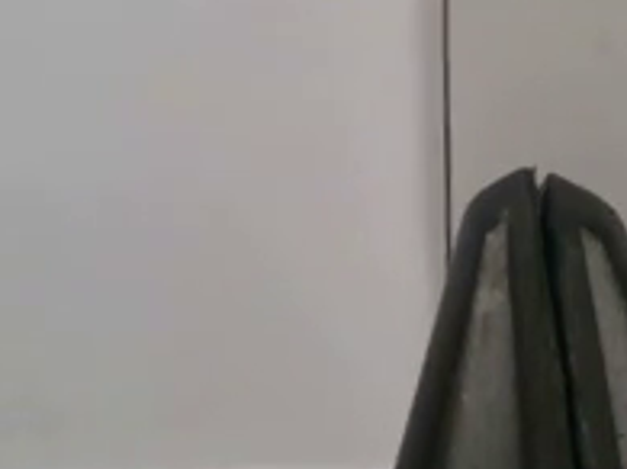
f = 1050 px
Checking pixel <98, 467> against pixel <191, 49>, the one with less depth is pixel <191, 49>.
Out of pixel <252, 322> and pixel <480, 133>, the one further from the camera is pixel <252, 322>.
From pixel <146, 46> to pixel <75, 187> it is 13.9 centimetres.
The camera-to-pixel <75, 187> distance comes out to 86.0 centimetres.
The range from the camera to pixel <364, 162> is 82.4 centimetres.
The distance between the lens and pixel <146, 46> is 78.5 centimetres.
